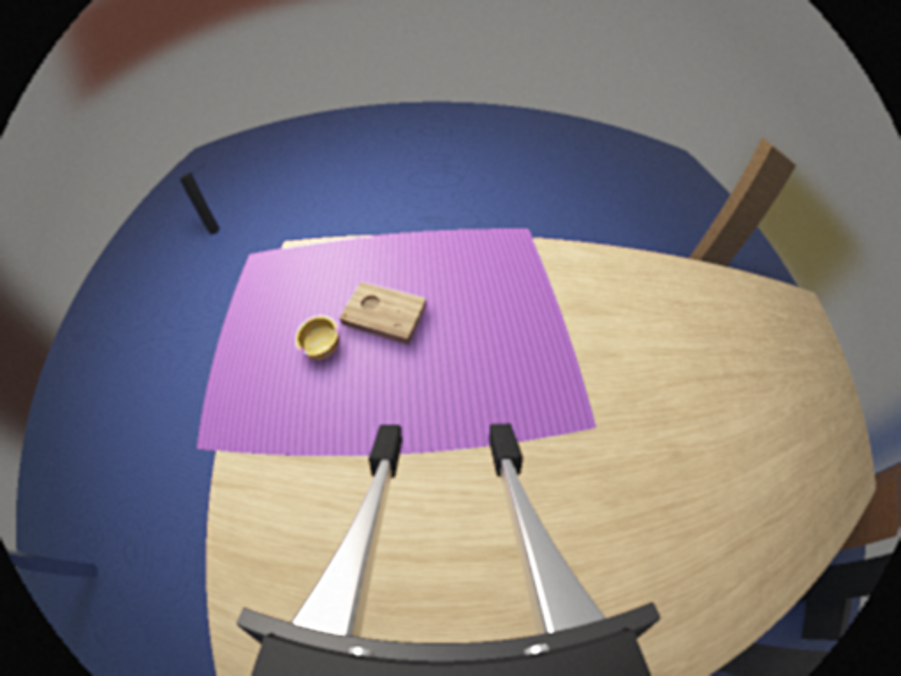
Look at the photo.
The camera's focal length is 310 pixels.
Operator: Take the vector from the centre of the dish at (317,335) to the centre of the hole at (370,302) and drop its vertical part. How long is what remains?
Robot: 9.9 centimeters
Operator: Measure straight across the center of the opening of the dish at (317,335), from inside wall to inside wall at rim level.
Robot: 6.3 centimeters
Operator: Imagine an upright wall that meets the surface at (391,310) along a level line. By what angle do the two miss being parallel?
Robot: 90°
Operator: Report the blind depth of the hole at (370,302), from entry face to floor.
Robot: 1.0 centimeters
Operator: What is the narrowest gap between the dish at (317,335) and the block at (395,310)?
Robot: 0.9 centimeters
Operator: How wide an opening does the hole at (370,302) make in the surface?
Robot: 3.1 centimeters
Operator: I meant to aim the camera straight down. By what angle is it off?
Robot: 31°
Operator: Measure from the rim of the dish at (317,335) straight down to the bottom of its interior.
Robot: 2.1 centimeters
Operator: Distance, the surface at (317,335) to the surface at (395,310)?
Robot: 13.2 centimeters
